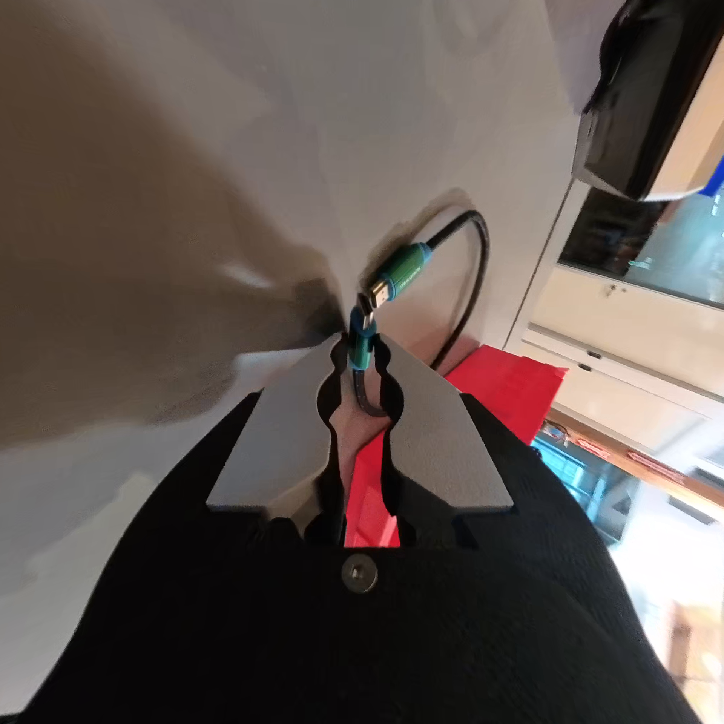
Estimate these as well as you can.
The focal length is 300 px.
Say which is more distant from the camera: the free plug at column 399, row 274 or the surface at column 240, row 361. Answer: free plug at column 399, row 274
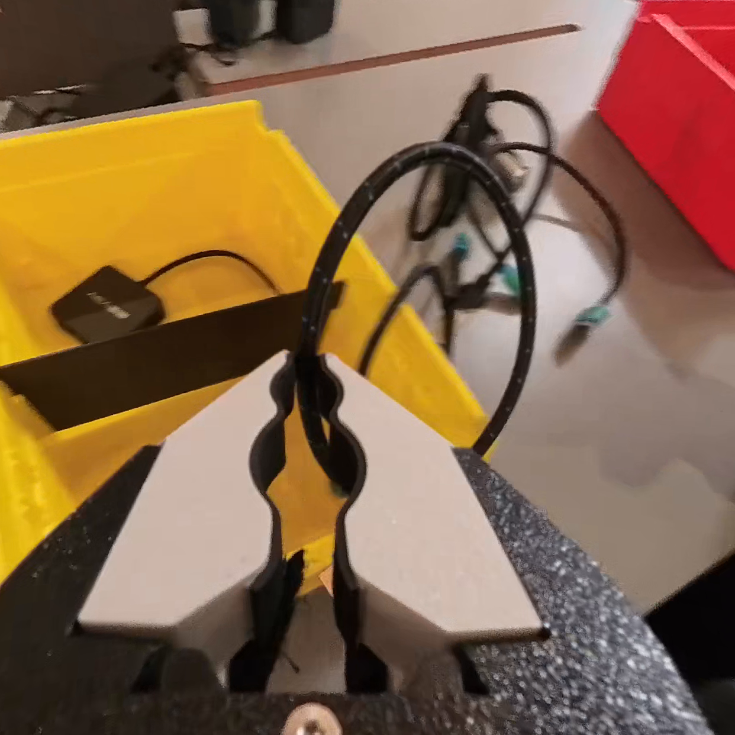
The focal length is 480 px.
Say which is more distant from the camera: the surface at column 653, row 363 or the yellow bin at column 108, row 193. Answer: surface at column 653, row 363
